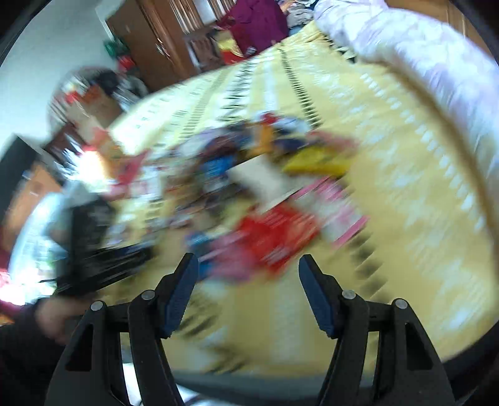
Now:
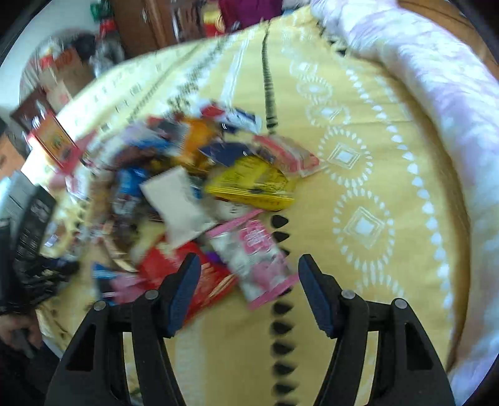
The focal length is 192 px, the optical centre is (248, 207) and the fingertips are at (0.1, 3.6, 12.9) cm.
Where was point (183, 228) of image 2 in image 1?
[273, 194]
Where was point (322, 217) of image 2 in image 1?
[371, 179]
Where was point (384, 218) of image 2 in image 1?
[415, 174]
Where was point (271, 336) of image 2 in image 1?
[355, 264]
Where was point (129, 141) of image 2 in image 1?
[210, 140]
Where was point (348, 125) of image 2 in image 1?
[373, 116]
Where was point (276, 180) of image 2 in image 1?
[333, 155]
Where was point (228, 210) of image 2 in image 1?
[303, 180]
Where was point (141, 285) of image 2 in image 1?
[241, 241]
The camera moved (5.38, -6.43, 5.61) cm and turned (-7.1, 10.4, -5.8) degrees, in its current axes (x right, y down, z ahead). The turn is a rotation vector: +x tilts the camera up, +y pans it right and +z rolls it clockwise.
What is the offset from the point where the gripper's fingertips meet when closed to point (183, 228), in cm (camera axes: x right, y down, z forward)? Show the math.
Same point in image 1: (273, 194)
Lens distortion: small
Corrected for the turn = (273, 194) rotated by (7.1, -10.4, 5.8) degrees = (241, 171)
Parallax in x = 241 - 183 = 58 px
Pixels from centre = 241 - 248 = -7 px
Depth = (focal length * move right - pixels from centre * move ahead) / parallax = (192 * 5.38 - (-7) * 5.61) / 58 = (1032.96 - (-39.27)) / 58 = 1072.23 / 58 = 18.5 cm
Right of the camera: about -6.6 cm
Down from the camera: about 2.1 cm
From the fingertips = (right, down, depth) - fingertips = (-6.6, 2.1, 18.5) - (0.1, 3.6, 12.9) = (-6.7, -1.5, 5.6) cm
Between the fingers? no
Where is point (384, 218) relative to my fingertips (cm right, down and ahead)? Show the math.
Same point in image 1: (415, 174)
Lens distortion: too large to triangulate
Estimated depth: about 17.2 cm
Right of the camera: about 14.8 cm
Down from the camera: about 1.2 cm
From the fingertips = (right, down, depth) - fingertips = (14.8, 1.2, 17.2) - (0.1, 3.6, 12.9) = (14.7, -2.4, 4.3) cm
Between the fingers? no
